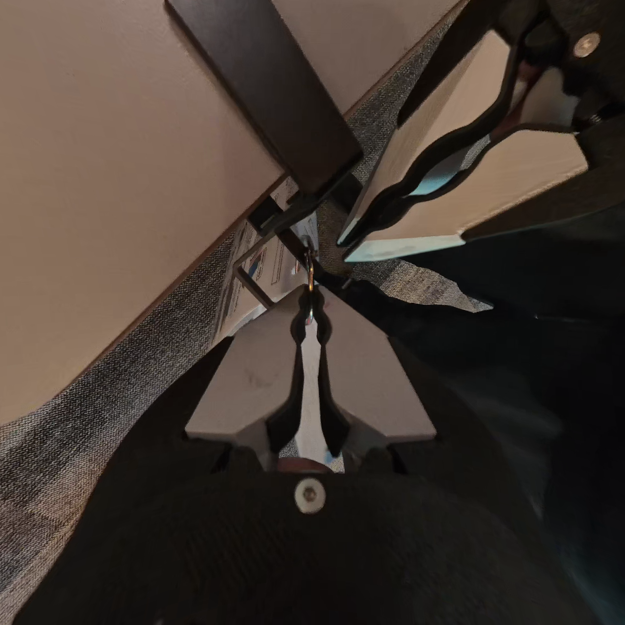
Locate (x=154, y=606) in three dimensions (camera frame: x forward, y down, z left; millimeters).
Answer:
(38, 43, 23)

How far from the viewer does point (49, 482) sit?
2.446ft

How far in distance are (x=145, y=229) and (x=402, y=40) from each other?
8.1 cm

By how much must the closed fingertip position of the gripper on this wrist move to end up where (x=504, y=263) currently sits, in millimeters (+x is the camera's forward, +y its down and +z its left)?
(127, -38, -205)

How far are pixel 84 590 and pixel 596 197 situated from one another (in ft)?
0.51

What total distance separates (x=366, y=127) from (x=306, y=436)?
1.00 metres

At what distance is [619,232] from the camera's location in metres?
0.21

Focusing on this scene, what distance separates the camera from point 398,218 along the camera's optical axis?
0.412 ft

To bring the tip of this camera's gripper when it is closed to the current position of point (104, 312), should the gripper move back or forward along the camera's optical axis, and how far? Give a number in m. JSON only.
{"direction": "back", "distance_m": 0.095}

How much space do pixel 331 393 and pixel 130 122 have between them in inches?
3.06

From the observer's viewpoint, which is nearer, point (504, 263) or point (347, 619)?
point (347, 619)

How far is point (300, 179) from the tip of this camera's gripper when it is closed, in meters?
0.09

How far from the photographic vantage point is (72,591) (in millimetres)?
40

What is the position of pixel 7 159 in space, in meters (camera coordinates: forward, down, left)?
(0.048, -0.028, 0.056)

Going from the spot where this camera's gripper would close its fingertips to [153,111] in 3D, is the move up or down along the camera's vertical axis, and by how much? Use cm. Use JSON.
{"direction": "up", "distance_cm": 2.6}

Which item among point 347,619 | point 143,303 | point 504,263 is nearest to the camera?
point 347,619

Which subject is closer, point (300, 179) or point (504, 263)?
point (300, 179)

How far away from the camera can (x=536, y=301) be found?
0.26 metres

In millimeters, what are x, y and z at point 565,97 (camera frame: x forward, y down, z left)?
(97, -80, -94)

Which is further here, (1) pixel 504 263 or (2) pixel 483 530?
(1) pixel 504 263

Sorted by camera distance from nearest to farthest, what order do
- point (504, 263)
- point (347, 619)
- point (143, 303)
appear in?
point (347, 619) → point (143, 303) → point (504, 263)

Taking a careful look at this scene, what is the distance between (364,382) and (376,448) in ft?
0.07

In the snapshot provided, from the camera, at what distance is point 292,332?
0.10m

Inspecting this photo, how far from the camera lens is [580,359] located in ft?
0.62

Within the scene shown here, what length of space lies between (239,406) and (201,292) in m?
0.79

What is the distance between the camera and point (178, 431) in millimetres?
65

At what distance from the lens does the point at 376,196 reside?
131mm
